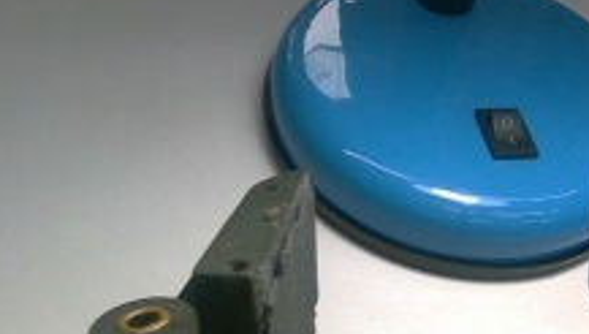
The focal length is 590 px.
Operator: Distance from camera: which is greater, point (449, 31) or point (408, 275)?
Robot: point (449, 31)
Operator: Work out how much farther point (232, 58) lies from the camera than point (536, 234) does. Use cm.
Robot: 7.2
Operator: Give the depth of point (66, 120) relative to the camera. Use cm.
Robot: 21.2
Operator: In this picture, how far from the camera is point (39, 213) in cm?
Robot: 18.7
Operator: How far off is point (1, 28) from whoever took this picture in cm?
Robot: 24.3
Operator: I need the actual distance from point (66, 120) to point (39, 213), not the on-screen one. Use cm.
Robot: 3.8
